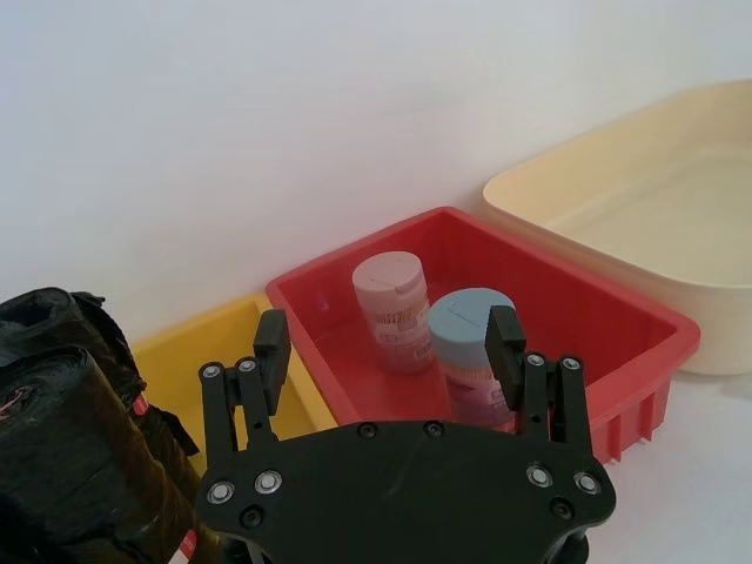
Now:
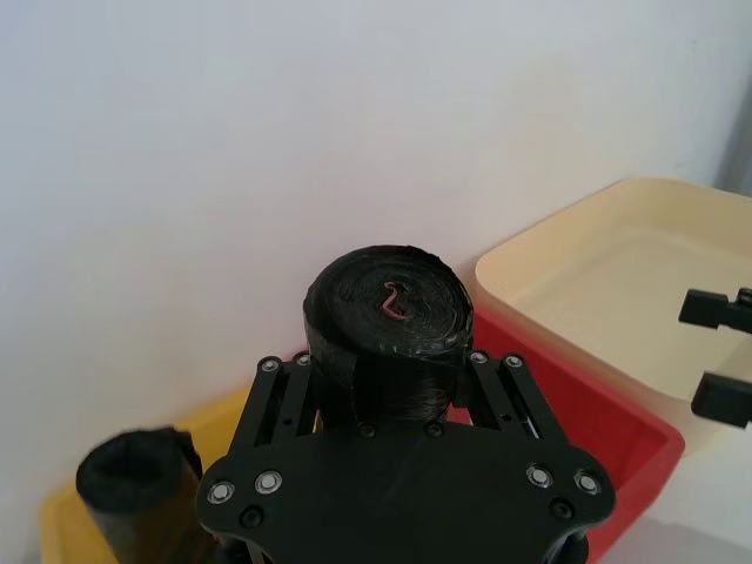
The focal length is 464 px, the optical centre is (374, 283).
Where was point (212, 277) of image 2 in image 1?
[167, 178]
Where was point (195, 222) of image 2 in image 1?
[140, 119]
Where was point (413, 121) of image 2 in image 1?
[377, 15]
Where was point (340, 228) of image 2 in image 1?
[306, 133]
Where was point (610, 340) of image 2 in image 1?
[662, 262]
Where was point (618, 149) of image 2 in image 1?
[676, 49]
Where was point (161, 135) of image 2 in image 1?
[90, 27]
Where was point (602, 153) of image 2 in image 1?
[651, 54]
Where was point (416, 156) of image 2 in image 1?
[388, 55]
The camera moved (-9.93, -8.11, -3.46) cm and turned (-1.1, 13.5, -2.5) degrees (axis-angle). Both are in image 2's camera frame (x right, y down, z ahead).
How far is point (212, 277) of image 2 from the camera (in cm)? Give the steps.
In image 1: (167, 178)
Lens distortion: small
Without the rotation = (167, 178) rotated by (1.1, -13.5, 2.5) degrees = (22, 139)
Parallax in x = 22 - 212 = -190 px
Pixels from centre = 22 - 374 = -352 px
Depth = (focal length * move right - pixels from centre * move ahead) / parallax = (464 * (-9.93) - (-352) * (-3.46)) / (-190) = (-4607.52 - 1217.92) / (-190) = -5825.44 / (-190) = 30.7 cm
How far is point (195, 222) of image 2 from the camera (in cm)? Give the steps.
In image 1: (140, 119)
Lens distortion: small
Without the rotation = (140, 119) rotated by (1.1, -13.5, 2.5) degrees = (-12, 66)
Parallax in x = -12 - 195 = -207 px
Pixels from centre = -12 - 374 = -386 px
Depth = (focal length * move right - pixels from centre * move ahead) / parallax = (464 * (-9.93) - (-386) * (-3.46)) / (-207) = (-4607.52 - 1335.56) / (-207) = -5943.08 / (-207) = 28.7 cm
